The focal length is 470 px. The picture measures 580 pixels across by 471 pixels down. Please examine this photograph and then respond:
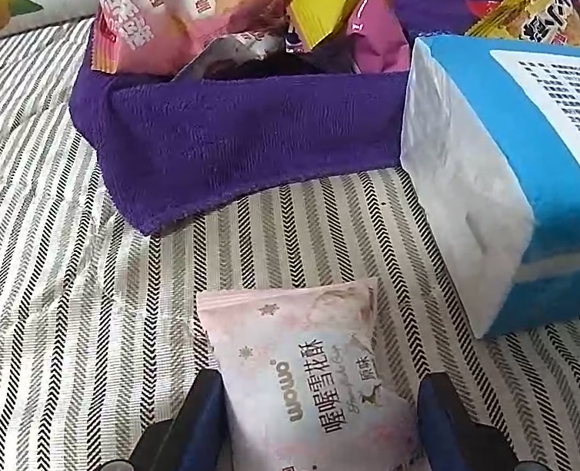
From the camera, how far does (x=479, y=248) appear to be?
0.124 m

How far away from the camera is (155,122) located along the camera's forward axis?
0.157m

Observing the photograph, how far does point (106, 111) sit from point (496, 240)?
0.132 m

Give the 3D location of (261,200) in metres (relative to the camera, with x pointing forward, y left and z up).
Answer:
(0.174, 0.010, 0.013)

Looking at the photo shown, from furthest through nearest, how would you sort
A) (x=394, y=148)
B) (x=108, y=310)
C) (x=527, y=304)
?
(x=394, y=148)
(x=108, y=310)
(x=527, y=304)

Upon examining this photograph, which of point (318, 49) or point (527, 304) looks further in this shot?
point (318, 49)

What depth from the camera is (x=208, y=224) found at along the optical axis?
166 mm

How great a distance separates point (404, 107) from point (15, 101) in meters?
0.220

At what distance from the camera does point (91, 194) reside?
0.596ft

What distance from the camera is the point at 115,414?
0.119 meters

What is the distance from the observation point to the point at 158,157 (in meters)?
0.159

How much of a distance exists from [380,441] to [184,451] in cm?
5.0

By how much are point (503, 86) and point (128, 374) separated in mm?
138

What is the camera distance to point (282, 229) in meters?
0.166

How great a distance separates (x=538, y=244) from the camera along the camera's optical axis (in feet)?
0.328

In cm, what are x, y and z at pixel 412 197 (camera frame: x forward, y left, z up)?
(17.6, -4.7, 1.5)

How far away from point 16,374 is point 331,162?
137 mm

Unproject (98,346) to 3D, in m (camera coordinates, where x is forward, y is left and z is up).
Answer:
(0.135, 0.060, -0.033)

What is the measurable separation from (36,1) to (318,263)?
1.009 feet

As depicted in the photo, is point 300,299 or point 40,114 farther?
point 40,114

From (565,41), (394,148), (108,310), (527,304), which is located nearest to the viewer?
(527,304)

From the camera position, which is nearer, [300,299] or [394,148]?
[300,299]

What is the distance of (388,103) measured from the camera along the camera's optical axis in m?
0.169
